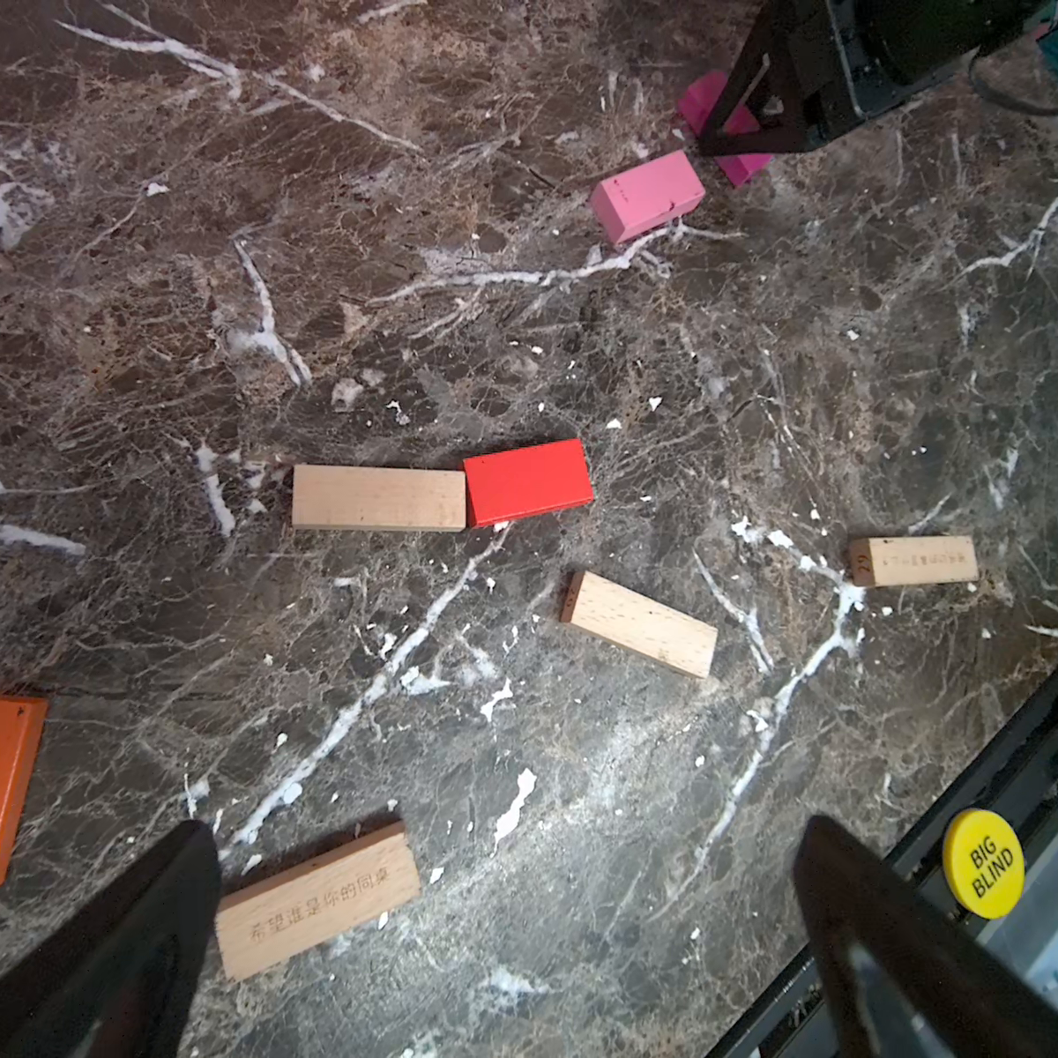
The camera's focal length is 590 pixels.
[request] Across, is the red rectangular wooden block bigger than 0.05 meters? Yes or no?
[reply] no
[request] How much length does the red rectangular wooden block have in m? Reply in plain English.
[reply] Somewhere around 0.062 meters.
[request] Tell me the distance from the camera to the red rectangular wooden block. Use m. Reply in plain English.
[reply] I'd estimate 0.280 meters.
